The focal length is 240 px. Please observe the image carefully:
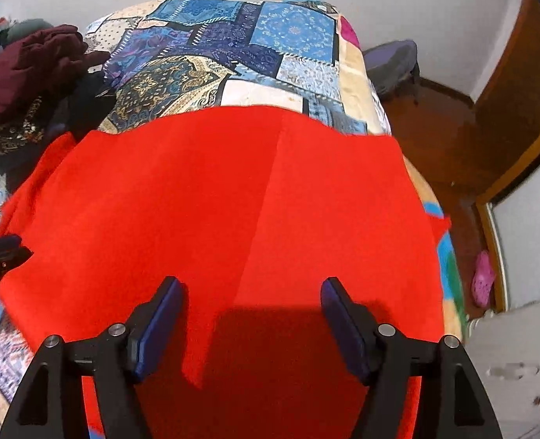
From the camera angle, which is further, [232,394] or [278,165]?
[278,165]

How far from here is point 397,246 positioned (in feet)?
0.462

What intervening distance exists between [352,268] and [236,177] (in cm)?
9.5

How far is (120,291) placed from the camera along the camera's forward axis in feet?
0.354

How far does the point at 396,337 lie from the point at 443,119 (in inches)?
64.73

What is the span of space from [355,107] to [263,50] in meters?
0.211

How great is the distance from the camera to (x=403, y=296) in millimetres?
121

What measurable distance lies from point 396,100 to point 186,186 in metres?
1.450

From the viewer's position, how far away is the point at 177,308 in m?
0.101

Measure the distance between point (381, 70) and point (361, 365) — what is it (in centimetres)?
132.5

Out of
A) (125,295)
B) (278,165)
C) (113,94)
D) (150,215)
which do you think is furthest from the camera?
(113,94)

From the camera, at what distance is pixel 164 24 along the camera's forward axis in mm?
390

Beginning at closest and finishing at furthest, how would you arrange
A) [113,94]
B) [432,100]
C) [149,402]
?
1. [149,402]
2. [113,94]
3. [432,100]

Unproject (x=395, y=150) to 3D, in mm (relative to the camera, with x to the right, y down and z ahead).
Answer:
(120, -65, 199)

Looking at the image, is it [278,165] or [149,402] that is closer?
[149,402]

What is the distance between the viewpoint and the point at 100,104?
271mm

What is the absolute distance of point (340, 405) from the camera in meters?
0.087

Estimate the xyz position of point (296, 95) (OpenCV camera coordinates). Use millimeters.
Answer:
(31, -136, 240)

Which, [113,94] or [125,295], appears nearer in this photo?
[125,295]

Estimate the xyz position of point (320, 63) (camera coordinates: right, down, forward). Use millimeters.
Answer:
(114, -331, 428)

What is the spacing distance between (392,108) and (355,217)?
1287 mm

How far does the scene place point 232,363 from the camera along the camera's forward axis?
3.83 inches

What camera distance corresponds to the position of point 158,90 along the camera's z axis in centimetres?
25.2
